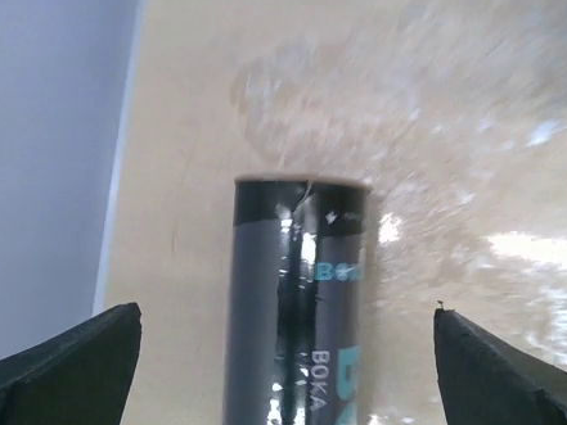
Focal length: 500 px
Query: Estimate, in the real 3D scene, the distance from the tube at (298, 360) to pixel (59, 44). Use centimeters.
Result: 23.1 centimeters
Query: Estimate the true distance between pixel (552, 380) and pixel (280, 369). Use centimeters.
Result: 15.0 centimeters
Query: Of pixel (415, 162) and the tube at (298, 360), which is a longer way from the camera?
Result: pixel (415, 162)
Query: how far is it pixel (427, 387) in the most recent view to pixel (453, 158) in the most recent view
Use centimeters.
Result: 12.4 centimeters
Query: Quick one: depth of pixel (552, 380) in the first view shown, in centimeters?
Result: 8.6 centimeters
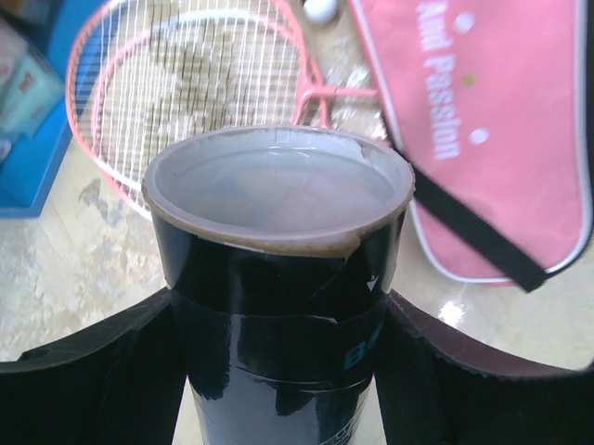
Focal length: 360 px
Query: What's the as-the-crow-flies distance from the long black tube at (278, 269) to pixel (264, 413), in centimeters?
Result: 4.3 centimeters
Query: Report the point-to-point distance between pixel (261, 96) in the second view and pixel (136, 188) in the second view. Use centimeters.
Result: 14.1 centimeters
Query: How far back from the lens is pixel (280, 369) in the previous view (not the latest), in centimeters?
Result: 22.2 centimeters
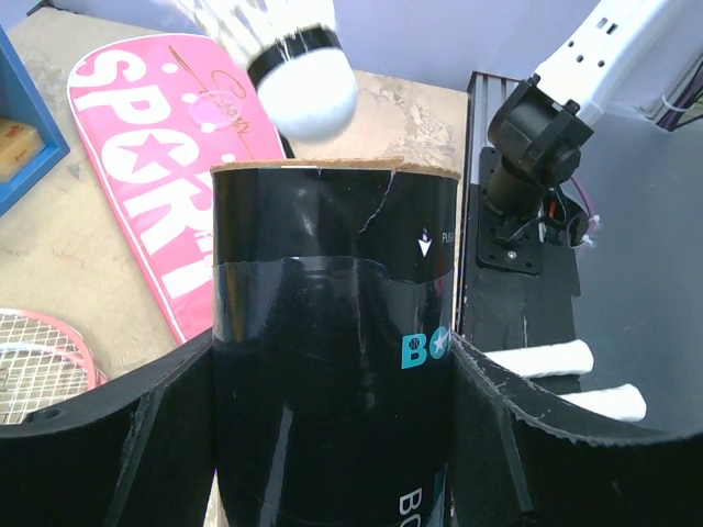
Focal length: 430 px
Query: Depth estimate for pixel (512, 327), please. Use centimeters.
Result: 41.9 centimeters
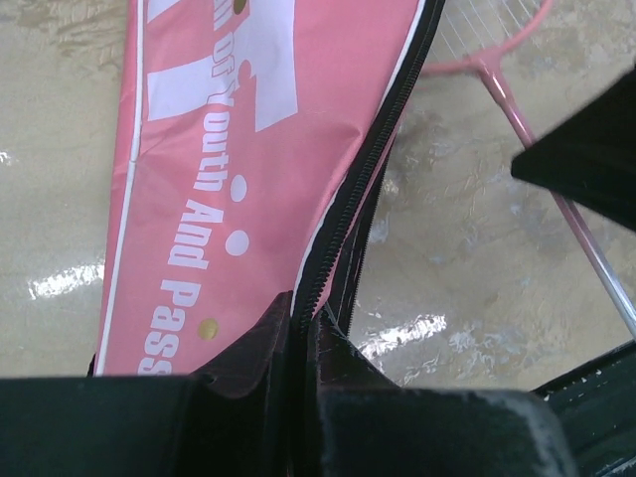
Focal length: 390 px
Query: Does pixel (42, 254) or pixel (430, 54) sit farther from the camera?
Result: pixel (430, 54)
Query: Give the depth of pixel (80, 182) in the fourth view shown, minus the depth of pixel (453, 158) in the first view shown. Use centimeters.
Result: -3.9 centimeters
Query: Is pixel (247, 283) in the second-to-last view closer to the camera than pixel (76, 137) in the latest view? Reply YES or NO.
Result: YES
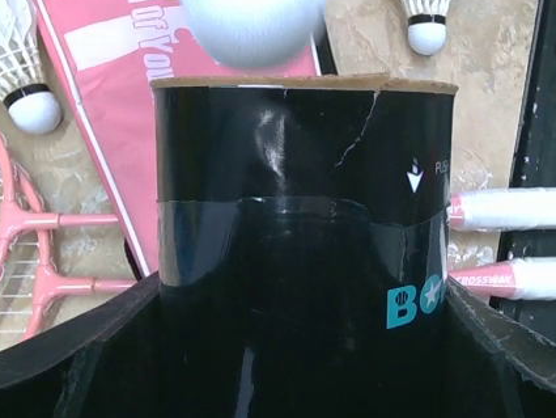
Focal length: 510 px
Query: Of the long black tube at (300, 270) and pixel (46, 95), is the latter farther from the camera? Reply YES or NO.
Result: YES
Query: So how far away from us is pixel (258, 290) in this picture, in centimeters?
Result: 9.4 centimeters
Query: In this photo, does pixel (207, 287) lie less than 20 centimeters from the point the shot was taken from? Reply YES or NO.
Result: YES
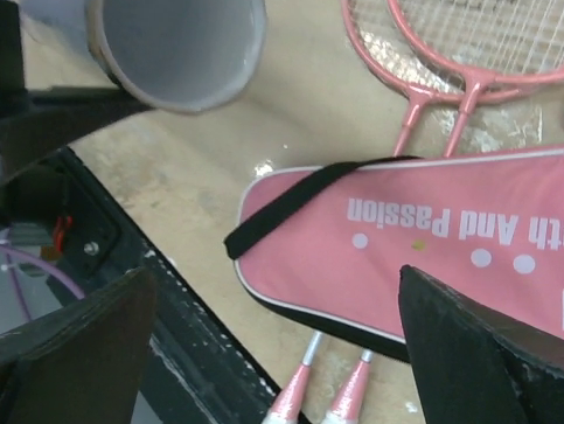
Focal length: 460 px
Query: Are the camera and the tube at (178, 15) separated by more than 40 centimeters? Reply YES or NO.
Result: NO
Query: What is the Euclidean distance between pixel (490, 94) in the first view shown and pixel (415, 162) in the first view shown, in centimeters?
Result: 5.3 centimeters
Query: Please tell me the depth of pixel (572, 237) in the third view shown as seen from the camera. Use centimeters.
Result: 49.7 centimeters
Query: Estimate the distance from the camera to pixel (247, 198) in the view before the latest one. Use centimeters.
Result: 9.2 centimeters
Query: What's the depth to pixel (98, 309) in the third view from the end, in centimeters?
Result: 22.1 centimeters
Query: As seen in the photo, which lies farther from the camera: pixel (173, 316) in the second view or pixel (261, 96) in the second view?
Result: pixel (261, 96) in the second view
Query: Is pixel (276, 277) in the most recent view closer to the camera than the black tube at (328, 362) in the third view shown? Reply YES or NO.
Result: NO
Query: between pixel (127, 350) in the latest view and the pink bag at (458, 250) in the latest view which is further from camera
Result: the pink bag at (458, 250) in the latest view
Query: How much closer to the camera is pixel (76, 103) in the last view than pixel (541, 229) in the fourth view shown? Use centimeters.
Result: 10.1 centimeters
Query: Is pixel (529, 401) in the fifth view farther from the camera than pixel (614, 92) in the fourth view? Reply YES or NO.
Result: NO
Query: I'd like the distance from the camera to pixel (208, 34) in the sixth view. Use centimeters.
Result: 18.8 centimeters
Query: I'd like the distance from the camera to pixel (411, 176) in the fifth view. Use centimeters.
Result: 9.3 centimeters
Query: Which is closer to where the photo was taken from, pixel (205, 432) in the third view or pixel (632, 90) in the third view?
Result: pixel (205, 432) in the third view
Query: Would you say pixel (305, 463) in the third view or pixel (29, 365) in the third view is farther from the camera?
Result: pixel (29, 365) in the third view
